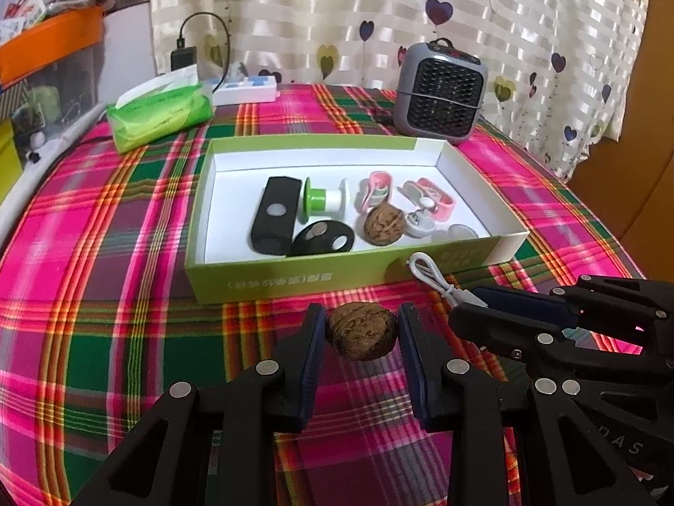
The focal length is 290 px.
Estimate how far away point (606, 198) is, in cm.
76.6
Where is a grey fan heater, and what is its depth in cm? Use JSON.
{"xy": [441, 82], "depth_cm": 32.6}
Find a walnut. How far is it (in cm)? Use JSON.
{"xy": [362, 332], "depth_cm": 10.8}
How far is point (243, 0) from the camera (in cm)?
36.1
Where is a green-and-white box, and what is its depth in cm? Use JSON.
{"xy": [224, 269], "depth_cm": 13.8}
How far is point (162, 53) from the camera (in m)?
0.373
